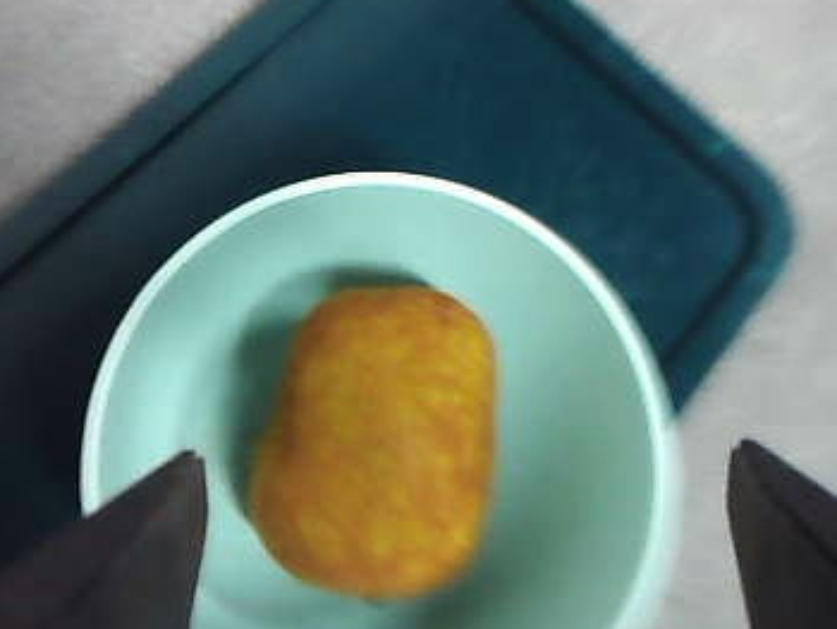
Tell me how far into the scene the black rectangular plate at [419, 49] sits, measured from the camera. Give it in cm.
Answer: ~32.4 cm
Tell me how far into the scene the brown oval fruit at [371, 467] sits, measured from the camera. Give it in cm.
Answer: ~23.6 cm
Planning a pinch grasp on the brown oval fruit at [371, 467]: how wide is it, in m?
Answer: ~0.051 m
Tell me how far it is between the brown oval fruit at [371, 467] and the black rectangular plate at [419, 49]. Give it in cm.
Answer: ~13.7 cm
